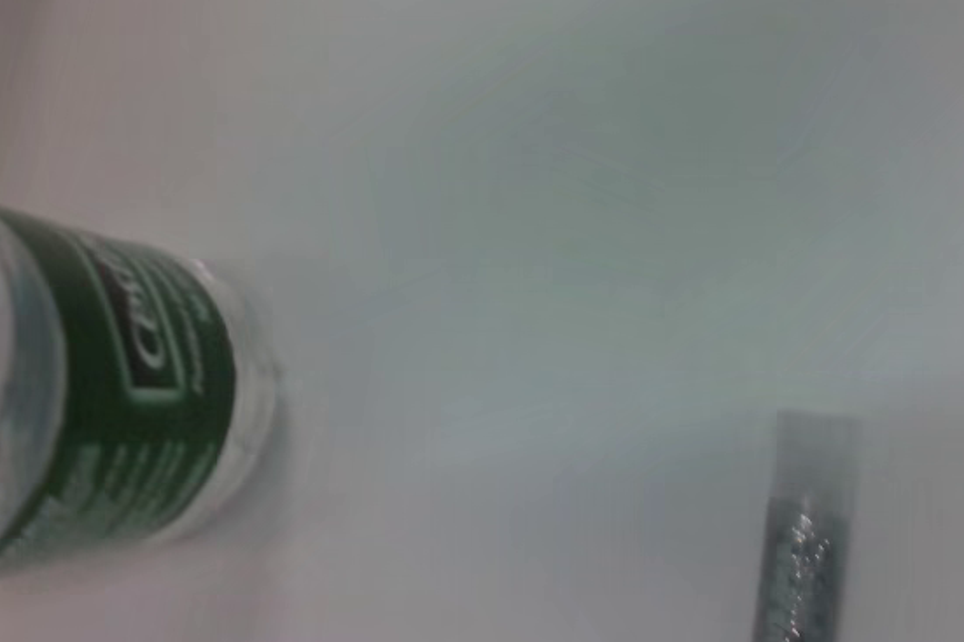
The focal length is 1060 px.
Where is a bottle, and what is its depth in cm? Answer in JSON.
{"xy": [116, 399], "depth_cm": 16.0}
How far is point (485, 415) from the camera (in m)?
0.22
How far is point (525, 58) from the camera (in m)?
0.23
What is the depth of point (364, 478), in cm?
22.1
